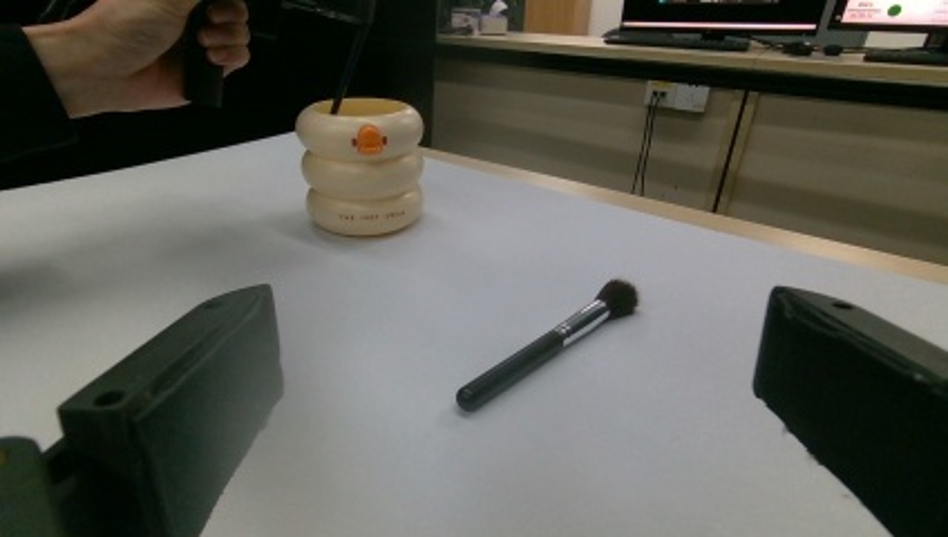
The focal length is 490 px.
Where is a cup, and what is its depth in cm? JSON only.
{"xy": [363, 162], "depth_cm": 37.2}
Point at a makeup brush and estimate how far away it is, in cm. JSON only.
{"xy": [613, 305], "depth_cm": 30.8}
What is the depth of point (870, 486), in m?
0.07
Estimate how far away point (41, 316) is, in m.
0.30
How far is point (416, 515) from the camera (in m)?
0.19
